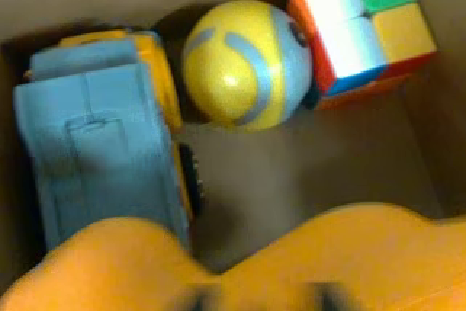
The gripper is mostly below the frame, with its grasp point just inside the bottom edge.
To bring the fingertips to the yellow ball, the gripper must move 8 mm left, 21 mm up and 115 mm forward.
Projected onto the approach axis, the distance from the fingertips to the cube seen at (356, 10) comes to 141 mm.
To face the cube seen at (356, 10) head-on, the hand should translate 39 mm right and 32 mm up.
